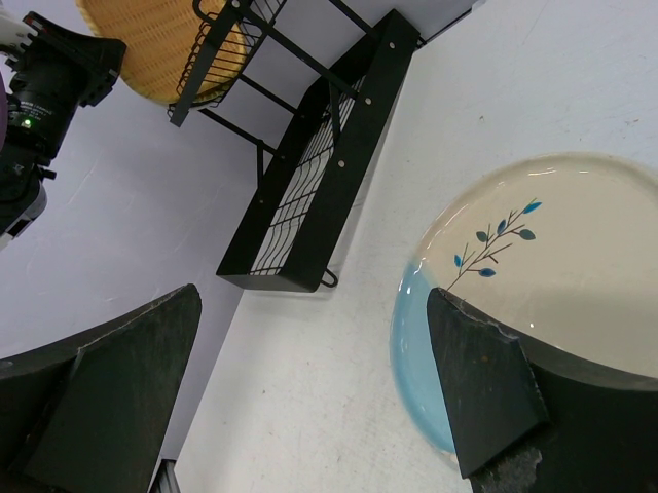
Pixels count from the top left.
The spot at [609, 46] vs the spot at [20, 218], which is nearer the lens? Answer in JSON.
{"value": "spot at [609, 46]"}
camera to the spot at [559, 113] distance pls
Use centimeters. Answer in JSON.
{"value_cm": 29.4}
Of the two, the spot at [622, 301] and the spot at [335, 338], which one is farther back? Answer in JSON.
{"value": "spot at [335, 338]"}
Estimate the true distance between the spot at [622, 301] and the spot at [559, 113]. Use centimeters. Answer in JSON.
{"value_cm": 15.9}
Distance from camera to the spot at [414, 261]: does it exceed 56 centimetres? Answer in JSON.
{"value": false}
